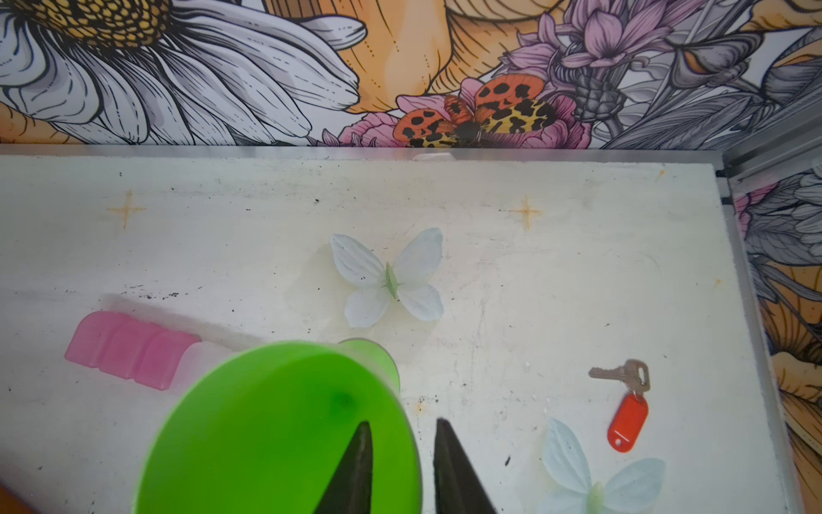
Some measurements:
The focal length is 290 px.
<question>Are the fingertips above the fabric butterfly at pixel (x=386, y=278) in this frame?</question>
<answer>No</answer>
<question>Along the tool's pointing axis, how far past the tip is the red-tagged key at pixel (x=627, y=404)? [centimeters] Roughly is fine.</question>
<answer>11 cm</answer>
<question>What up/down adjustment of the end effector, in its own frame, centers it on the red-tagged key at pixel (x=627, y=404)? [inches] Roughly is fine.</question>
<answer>Down: 5 in</answer>
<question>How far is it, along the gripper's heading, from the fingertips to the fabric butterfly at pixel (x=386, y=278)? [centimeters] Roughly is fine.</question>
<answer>17 cm</answer>
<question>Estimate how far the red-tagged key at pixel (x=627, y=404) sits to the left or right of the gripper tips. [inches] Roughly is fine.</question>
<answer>Right: 8 in</answer>
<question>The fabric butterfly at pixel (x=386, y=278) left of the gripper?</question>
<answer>Yes</answer>
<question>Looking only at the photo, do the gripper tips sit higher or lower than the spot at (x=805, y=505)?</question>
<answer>Higher</answer>
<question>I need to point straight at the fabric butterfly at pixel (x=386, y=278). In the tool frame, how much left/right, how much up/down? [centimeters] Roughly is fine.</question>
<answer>Left: 2 cm, down: 4 cm</answer>
